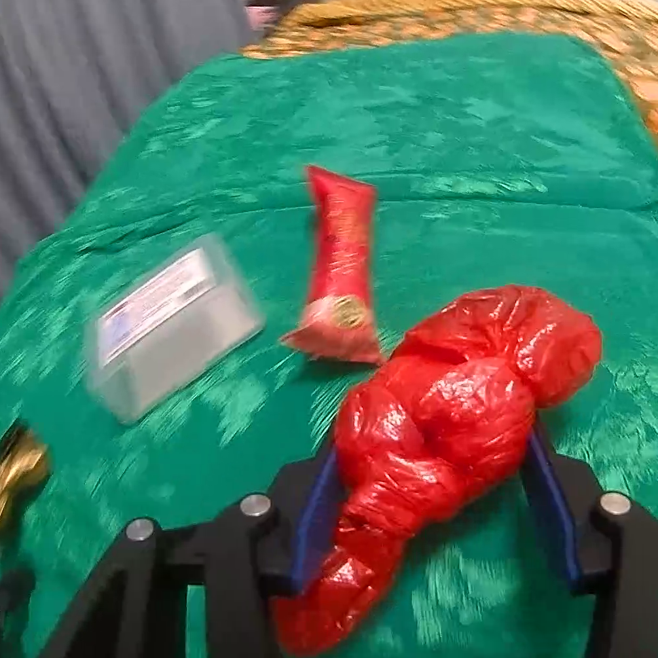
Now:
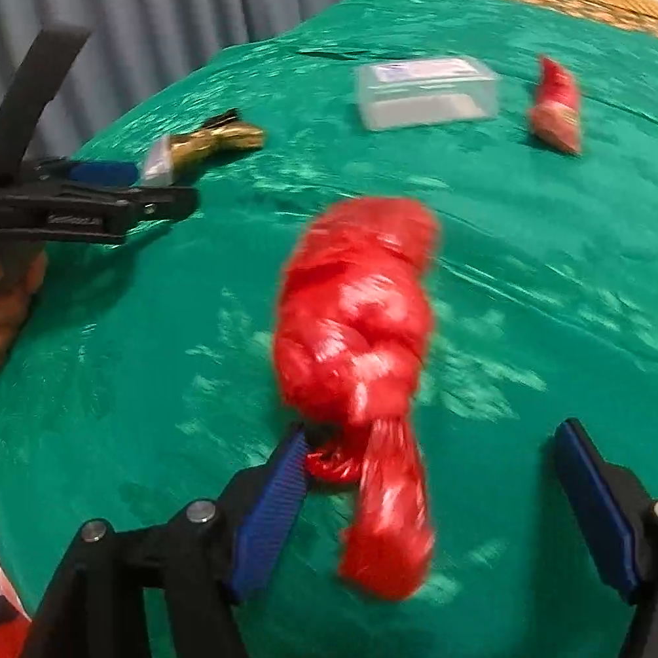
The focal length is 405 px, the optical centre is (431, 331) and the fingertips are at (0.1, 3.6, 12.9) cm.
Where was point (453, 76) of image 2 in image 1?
[176, 310]
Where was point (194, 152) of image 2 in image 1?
[0, 513]
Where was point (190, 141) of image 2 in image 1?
out of view
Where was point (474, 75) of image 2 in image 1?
[207, 292]
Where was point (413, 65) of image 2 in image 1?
[138, 300]
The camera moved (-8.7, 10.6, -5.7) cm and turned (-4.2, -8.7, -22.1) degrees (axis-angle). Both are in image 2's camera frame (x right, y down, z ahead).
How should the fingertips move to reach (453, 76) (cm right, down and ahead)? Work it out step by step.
Same point in image 1: (176, 310)
Lens distortion: too large to triangulate
Depth: about 22.2 cm
Right of the camera: about 1.4 cm
Down from the camera: about -16.3 cm
From the fingertips = (right, down, depth) - fingertips = (1.4, -16.3, 22.2) - (0.1, 3.6, 12.9) = (1.3, -19.9, 9.3) cm
Would closing now pinch that exact spot? no
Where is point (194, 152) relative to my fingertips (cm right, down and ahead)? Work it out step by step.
Same point in image 1: (0, 513)
Lens distortion: too large to triangulate
Depth: about 19.6 cm
Right of the camera: about -14.3 cm
Down from the camera: about -10.8 cm
From the fingertips = (right, down, depth) - fingertips = (-14.3, -10.8, 19.6) - (0.1, 3.6, 12.9) = (-14.4, -14.4, 6.7) cm
Would closing now pinch that exact spot? no
